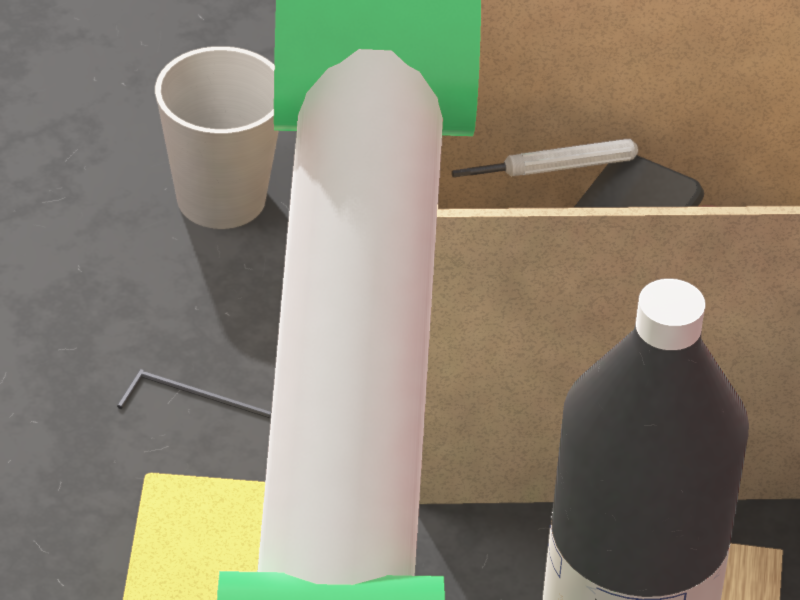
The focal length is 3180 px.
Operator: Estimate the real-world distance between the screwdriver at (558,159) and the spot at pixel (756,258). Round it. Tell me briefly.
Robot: About 19 cm.
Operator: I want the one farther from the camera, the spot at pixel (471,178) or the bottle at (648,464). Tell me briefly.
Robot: Farther: the spot at pixel (471,178)
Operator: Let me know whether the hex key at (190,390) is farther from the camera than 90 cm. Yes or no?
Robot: yes
